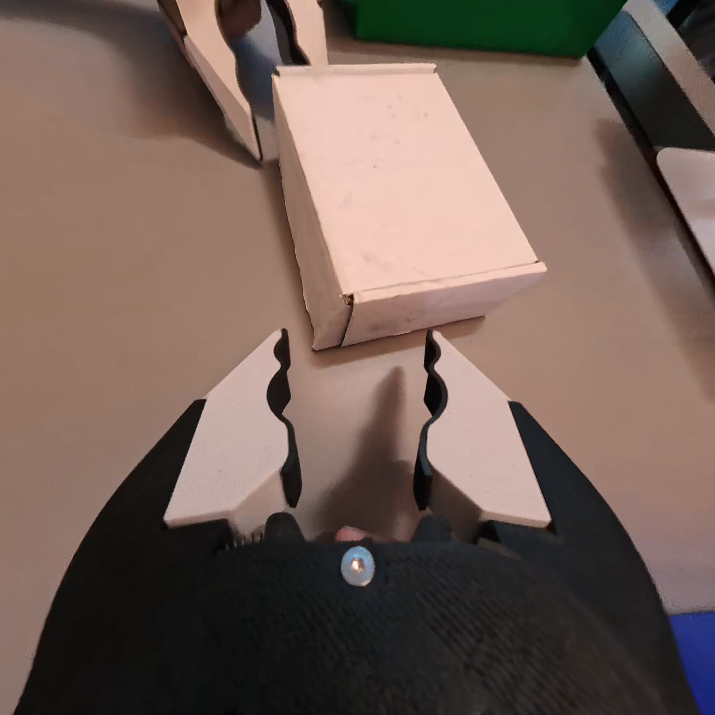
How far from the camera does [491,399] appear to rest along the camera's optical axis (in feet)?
0.297

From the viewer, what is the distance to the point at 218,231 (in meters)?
0.191

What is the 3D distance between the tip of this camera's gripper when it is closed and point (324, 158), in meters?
0.089

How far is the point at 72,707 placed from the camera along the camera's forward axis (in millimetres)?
37

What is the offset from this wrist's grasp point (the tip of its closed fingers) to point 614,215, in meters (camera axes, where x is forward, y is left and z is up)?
(0.105, -0.220, 0.107)

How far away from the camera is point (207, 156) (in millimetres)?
209

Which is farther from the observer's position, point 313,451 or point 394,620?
point 313,451

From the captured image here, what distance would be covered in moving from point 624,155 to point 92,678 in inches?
17.72

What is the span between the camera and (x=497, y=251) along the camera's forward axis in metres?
0.150

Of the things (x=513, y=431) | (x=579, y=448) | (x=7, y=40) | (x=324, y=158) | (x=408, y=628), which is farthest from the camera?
(x=7, y=40)

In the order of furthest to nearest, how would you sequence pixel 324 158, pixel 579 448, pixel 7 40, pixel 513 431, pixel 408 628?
pixel 7 40
pixel 579 448
pixel 324 158
pixel 513 431
pixel 408 628

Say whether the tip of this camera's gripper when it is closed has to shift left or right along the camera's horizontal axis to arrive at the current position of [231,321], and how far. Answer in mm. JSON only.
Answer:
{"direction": "left", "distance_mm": 72}

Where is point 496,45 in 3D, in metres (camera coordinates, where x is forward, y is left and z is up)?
(0.306, -0.142, 0.318)

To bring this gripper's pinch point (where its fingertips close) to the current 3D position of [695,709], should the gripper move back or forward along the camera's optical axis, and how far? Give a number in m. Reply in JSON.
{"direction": "back", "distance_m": 0.113}

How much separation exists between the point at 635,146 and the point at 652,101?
9.3 cm

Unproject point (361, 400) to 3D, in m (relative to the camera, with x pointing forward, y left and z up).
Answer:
(0.169, -0.002, -0.024)

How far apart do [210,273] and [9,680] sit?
18.9 cm

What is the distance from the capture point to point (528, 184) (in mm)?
253

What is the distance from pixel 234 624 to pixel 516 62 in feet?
1.565

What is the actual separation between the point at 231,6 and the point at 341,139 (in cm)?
15.8

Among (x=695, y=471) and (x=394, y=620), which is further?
(x=695, y=471)

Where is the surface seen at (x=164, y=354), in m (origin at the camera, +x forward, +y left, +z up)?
(0.160, 0.103, 0.001)

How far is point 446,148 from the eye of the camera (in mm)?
170

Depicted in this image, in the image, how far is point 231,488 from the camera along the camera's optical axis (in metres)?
0.065

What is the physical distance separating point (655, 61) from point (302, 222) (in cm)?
52.2

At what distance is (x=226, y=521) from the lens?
6.1cm

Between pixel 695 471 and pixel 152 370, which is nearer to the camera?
pixel 152 370
